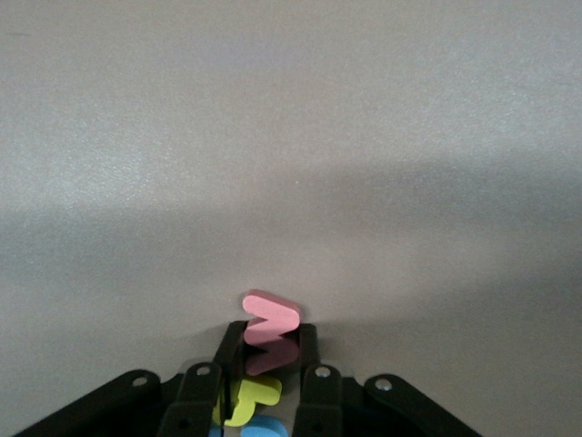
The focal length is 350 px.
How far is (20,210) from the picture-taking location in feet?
0.494

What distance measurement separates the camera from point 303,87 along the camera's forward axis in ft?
0.469

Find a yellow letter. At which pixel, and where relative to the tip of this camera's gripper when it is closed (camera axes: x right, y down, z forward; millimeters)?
(252, 399), offset (-7, 12, -16)

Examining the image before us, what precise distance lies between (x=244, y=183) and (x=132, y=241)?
0.055 meters

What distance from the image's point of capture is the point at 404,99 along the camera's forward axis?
0.143 m

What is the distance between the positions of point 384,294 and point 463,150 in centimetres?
6.9

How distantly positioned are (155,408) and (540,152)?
0.173 metres

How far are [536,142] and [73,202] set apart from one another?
0.196 m

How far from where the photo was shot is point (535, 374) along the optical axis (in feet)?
0.511

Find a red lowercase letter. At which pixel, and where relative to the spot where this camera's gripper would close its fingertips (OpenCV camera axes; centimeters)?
(270, 314), offset (0.1, -2.4, -1.6)

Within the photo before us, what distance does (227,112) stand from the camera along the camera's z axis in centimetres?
14.4

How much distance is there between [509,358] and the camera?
15.5cm

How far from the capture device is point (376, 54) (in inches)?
5.55

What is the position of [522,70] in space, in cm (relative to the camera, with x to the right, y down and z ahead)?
(9.2, -6.1, 14.1)

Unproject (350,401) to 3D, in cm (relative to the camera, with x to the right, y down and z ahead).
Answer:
(1.8, 5.6, 11.1)

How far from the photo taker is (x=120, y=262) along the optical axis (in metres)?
0.153
